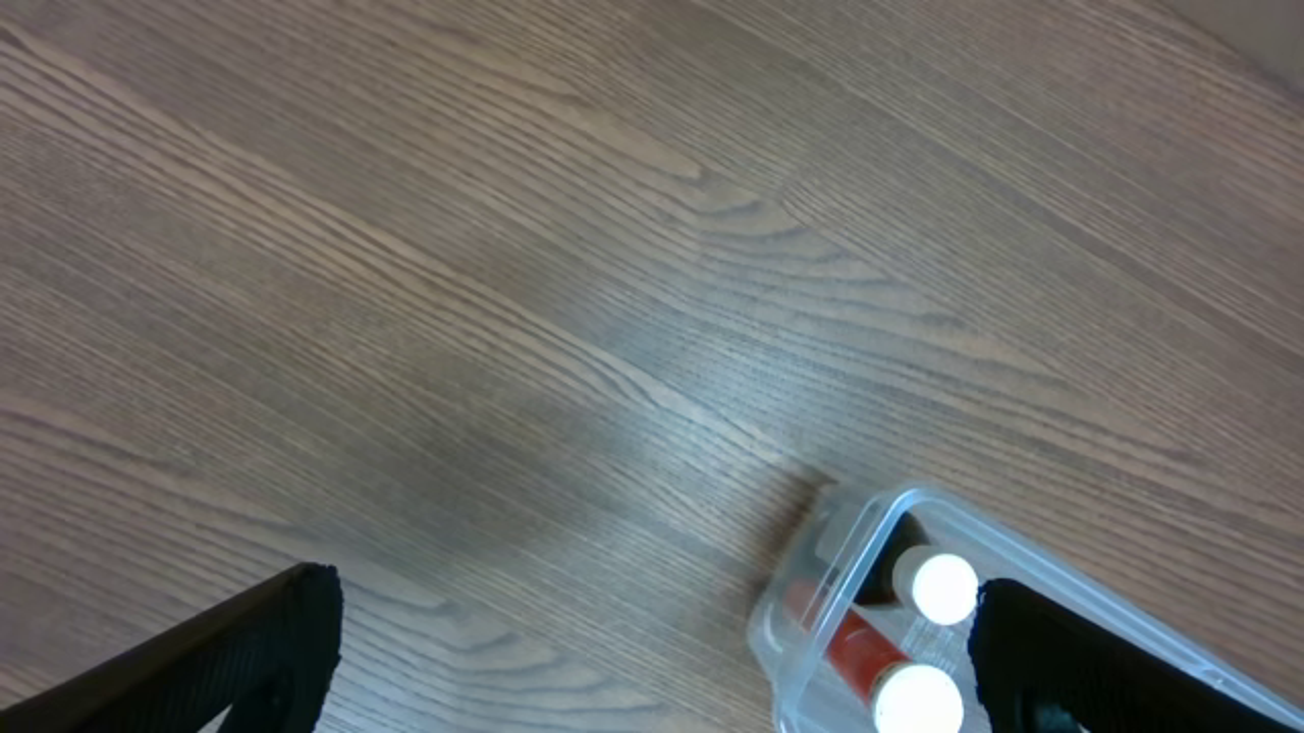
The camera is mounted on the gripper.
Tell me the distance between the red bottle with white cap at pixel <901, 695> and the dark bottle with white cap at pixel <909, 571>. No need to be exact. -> about 53 mm
